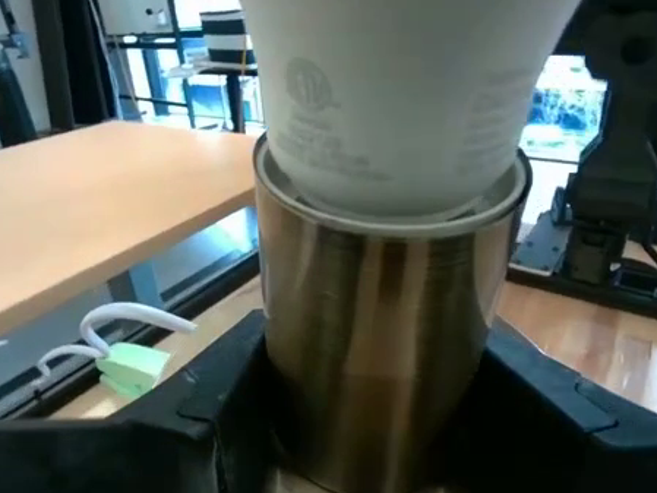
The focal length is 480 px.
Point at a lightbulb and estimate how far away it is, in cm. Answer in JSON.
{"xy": [400, 65], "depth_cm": 4.6}
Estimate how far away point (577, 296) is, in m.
0.55
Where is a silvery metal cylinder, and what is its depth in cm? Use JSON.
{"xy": [381, 290], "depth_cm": 6.2}
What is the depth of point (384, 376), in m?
0.07
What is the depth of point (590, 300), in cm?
53.8
